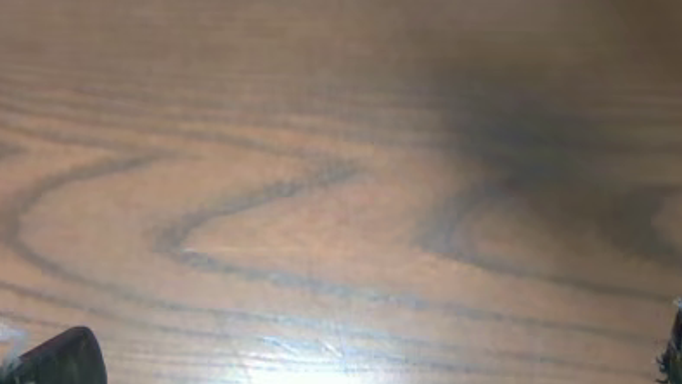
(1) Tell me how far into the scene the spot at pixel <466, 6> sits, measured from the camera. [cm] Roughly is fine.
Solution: Around 30 cm.
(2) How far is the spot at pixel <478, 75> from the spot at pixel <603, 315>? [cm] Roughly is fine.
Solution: Around 14 cm.
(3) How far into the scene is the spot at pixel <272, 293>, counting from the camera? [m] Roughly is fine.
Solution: Around 0.29 m.
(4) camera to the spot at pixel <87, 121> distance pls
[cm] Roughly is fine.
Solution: Around 32 cm.
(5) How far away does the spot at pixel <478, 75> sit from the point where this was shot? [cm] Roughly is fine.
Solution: Around 29 cm.
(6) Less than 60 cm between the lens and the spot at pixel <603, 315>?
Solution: Yes.
